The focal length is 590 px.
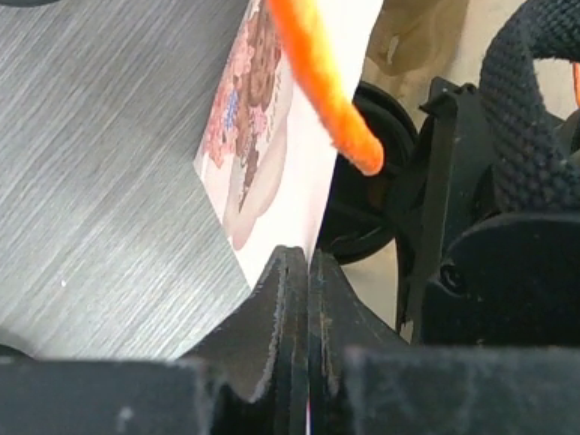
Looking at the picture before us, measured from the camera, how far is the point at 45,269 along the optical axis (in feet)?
1.270

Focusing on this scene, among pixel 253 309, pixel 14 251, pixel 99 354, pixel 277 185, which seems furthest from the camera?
pixel 99 354

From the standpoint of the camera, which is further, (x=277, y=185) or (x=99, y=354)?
(x=99, y=354)

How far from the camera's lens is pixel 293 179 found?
0.157m

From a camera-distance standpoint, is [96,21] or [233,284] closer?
[96,21]

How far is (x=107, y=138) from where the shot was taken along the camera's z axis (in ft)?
1.226

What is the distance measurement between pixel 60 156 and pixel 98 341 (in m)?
0.126

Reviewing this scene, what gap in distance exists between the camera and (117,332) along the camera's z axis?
40.7 centimetres

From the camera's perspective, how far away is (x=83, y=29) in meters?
0.355

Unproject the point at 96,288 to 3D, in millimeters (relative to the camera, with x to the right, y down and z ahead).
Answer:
(-127, 46, 397)

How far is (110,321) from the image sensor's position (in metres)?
0.404

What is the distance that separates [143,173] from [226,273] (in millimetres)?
89

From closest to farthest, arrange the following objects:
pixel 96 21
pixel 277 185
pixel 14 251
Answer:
pixel 277 185, pixel 96 21, pixel 14 251

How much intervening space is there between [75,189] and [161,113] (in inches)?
2.85

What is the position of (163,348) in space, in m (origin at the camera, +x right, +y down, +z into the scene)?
(-0.087, 0.090, 0.416)

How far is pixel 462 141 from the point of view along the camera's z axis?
17.5cm

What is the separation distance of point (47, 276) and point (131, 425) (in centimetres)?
38.6

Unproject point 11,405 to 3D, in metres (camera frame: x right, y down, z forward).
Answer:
(-0.015, 0.010, 0.034)

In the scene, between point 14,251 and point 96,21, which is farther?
point 14,251

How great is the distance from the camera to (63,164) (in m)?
0.373

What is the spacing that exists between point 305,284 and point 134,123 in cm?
28.6

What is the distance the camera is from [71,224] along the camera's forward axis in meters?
0.383

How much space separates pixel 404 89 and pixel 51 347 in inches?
11.21
